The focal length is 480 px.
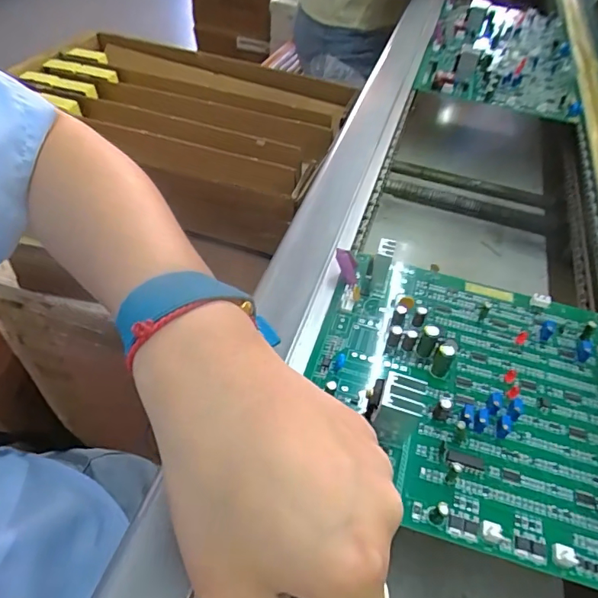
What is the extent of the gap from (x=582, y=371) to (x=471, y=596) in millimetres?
158

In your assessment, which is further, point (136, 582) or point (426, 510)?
point (426, 510)

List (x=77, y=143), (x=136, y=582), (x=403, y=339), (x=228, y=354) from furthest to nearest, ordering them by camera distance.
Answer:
(x=403, y=339), (x=77, y=143), (x=136, y=582), (x=228, y=354)

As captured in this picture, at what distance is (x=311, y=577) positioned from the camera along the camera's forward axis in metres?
0.145

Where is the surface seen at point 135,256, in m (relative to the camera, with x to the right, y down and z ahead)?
(-0.080, -0.021, 0.238)

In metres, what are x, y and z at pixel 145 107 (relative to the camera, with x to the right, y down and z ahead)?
(-0.160, -0.199, 0.508)

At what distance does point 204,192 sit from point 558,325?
0.302 metres

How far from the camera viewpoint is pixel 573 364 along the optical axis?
0.967 ft

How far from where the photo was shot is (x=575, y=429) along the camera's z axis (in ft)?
0.866

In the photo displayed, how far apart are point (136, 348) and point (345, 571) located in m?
0.099

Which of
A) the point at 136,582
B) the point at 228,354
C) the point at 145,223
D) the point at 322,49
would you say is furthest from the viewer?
the point at 322,49

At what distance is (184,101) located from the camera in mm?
515

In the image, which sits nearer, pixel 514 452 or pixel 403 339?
pixel 514 452

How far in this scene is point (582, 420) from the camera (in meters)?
0.268

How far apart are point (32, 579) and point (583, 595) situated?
343mm

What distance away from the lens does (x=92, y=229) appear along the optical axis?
235 millimetres

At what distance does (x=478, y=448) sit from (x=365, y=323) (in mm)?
100

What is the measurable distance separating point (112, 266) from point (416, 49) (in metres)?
0.508

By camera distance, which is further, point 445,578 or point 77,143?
point 445,578

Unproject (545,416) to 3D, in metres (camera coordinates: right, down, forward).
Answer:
(0.140, 0.067, 0.268)

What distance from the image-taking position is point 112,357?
26.00 inches

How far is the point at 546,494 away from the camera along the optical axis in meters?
0.239

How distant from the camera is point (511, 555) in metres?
0.220
